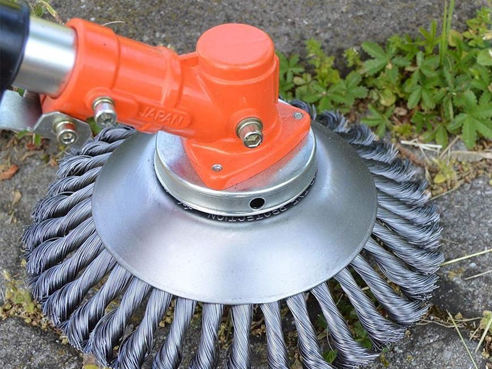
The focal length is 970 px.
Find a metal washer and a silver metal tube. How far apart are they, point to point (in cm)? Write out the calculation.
Metal washer: pixel (241, 193), depth ~ 42.1 cm
Silver metal tube: pixel (47, 58), depth ~ 36.6 cm
Offset across the image ~ 8.7 cm
Depth offset = 42.1 - 36.6 = 5.5 cm
Total distance = sqrt(offset across the image**2 + depth offset**2) = sqrt(8.7**2 + 5.5**2) = 10.3 cm
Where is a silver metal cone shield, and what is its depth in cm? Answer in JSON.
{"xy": [235, 241], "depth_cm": 43.0}
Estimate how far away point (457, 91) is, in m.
0.565
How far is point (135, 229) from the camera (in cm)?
44.0
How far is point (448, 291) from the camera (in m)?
0.520
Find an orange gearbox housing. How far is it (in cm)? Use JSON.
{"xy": [189, 94], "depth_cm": 39.1}
